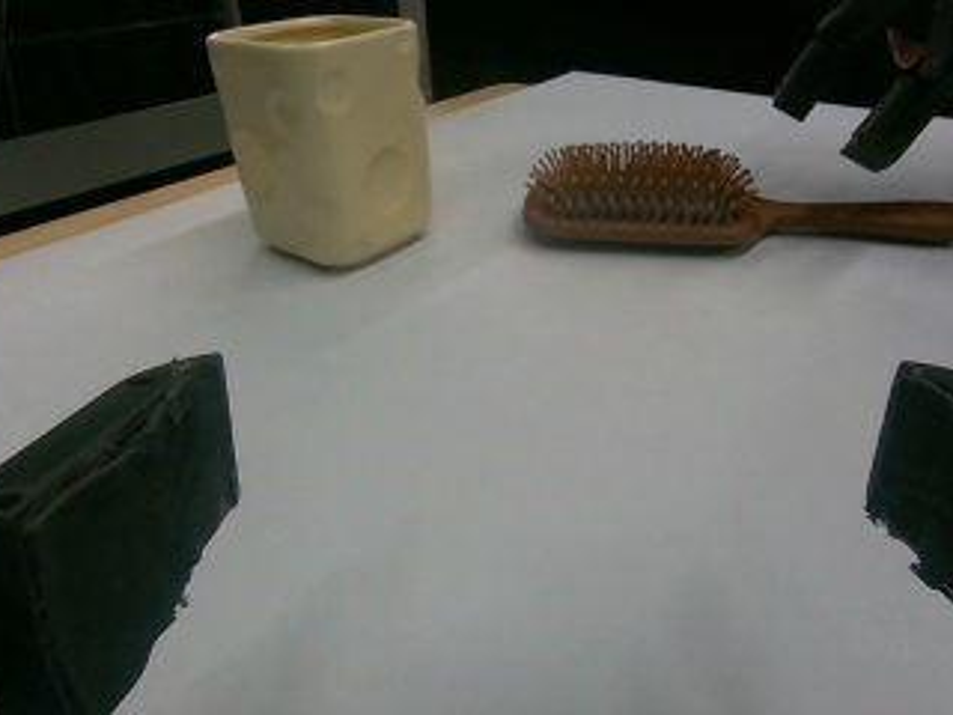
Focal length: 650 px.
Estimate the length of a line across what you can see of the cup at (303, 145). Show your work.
True size ≈ 9.7 cm
Edge pixels: (235, 155), (423, 128)
Apparent size = √((423 - 235)² + (155 - 128)²) = 190 px
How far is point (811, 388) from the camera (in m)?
0.248
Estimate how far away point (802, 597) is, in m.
0.174
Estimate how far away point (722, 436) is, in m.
0.228
